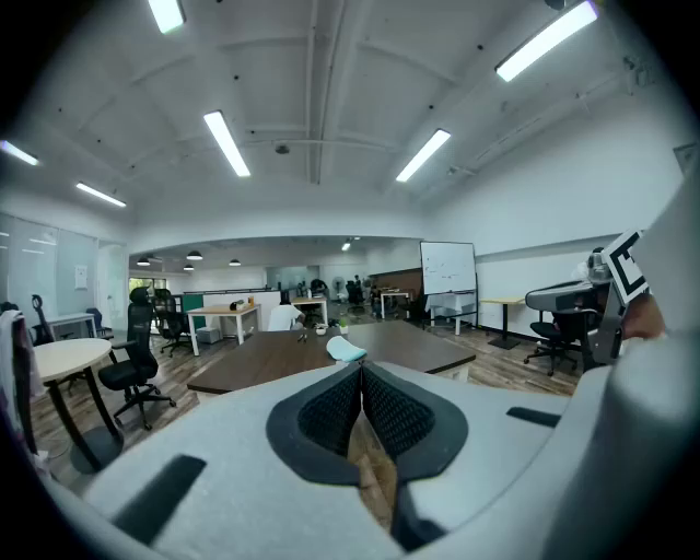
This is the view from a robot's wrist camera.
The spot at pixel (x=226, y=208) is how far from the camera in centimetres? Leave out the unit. 285
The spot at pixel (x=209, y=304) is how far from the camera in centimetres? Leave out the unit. 278
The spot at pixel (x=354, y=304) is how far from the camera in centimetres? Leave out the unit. 560
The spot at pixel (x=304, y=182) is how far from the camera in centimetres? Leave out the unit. 327
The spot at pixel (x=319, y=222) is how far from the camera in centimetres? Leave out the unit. 335
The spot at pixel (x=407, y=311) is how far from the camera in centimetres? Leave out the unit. 400
